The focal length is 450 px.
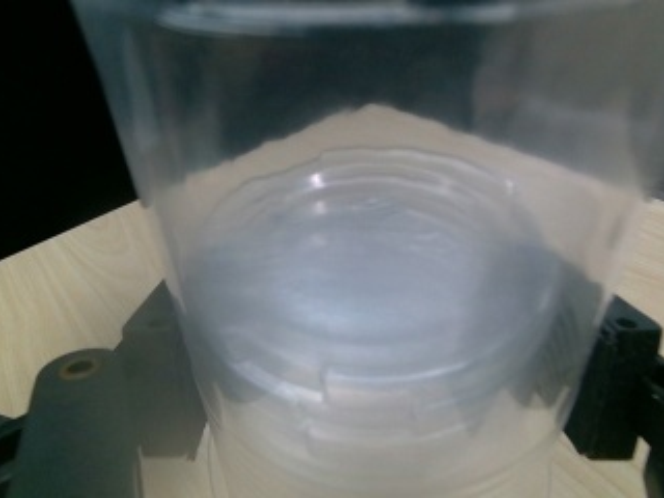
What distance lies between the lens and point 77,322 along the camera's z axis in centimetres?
31.2

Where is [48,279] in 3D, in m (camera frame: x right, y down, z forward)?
(-0.224, 0.024, 0.352)

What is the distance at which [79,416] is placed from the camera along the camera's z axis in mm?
58

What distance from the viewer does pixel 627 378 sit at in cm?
7.6

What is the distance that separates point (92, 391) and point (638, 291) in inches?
12.92

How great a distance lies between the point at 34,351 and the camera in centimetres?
29.6

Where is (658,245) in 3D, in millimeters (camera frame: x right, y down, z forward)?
(235, -2, 326)

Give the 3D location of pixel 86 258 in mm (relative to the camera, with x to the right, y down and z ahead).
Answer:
(-203, 8, 368)

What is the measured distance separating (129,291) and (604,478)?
0.312m

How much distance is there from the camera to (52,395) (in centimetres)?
6.1

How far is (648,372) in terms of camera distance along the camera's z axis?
0.076 metres

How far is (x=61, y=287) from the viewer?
34.4cm

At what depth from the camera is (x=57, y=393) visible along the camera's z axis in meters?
0.062

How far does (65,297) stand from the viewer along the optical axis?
13.13 inches
